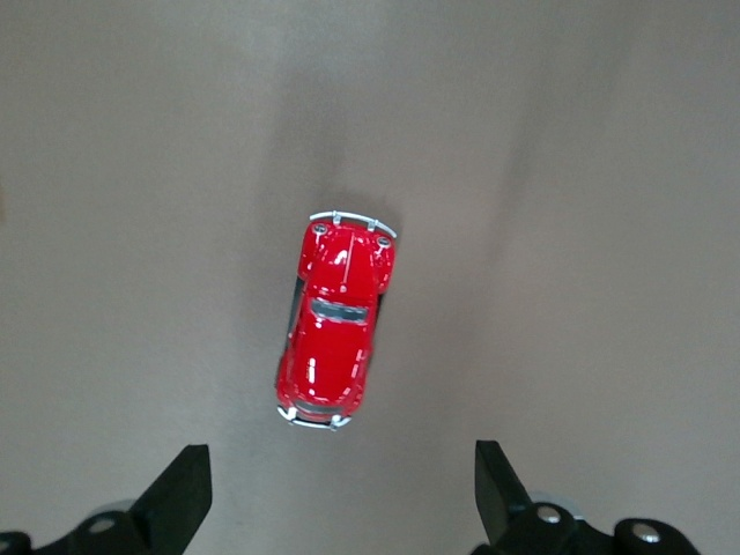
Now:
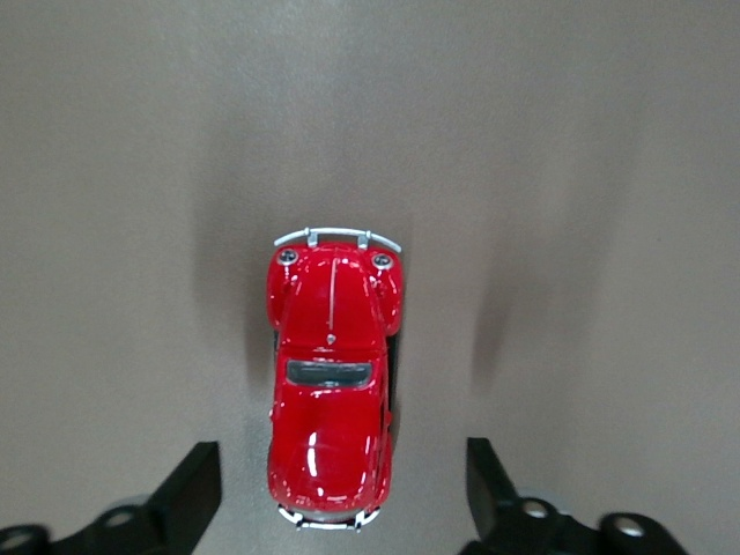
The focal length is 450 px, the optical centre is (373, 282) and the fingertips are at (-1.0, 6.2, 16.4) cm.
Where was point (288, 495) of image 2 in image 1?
[294, 390]
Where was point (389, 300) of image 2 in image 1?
[383, 269]
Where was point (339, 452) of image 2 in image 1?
[337, 366]
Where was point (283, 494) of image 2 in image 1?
[290, 390]
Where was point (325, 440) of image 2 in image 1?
[326, 357]
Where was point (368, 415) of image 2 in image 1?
[359, 345]
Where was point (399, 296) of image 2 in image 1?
[390, 268]
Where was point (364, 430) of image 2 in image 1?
[354, 355]
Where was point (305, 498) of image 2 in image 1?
[303, 395]
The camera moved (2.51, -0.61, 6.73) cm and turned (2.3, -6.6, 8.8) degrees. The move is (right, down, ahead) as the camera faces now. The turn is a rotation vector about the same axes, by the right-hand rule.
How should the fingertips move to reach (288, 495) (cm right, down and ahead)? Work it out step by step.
Same point in image 1: (294, 390)
Lens distortion: small
With the camera's turn undone = (294, 390) rotated by (-2.3, 6.6, -8.8) degrees = (365, 415)
Shift in y = 415 - 495 = -80 px
Pixels from centre = 415 - 282 = 133 px
Depth = (focal length * move down - pixels from centre * move ahead) / shift = (450 * (-0.61) - 133 * 6.73) / (-80) = (-274.5 - 895.09) / (-80) = -1169.59 / (-80) = 14.6 cm
Right of the camera = (x - centre x) * depth / focal length = (288 - 373) * 14.6 / 450 = -2.8 cm
Down from the camera = (y - centre y) * depth / focal length = (495 - 282) * 14.6 / 450 = 6.9 cm
Offset = (right, down, depth) - fingertips = (-2.8, 6.9, 14.6) - (-1.0, 6.2, 16.4) = (-1.8, 0.7, -1.8) cm
Between the fingers? yes
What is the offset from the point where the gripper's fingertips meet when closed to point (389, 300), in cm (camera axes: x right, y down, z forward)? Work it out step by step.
Same point in image 1: (383, 269)
Lens distortion: small
With the camera's turn undone = (383, 269) rotated by (-2.3, 6.6, -8.8) degrees = (434, 282)
Shift in x = 434 - 389 = 45 px
Pixels from centre = 434 - 373 = 61 px
Depth = (focal length * move right - pixels from centre * move ahead) / shift = (450 * 2.51 - 61 * 6.73) / 45 = (1129.5 - 410.53) / 45 = 718.97 / 45 = 16.0 cm
Right of the camera = (x - centre x) * depth / focal length = (389 - 373) * 16.0 / 450 = 0.6 cm
Down from the camera = (y - centre y) * depth / focal length = (300 - 282) * 16.0 / 450 = 0.6 cm
Offset = (right, down, depth) - fingertips = (0.6, 0.6, 16.0) - (-1.0, 6.2, 16.4) = (1.6, -5.6, -0.4) cm
Between the fingers? no
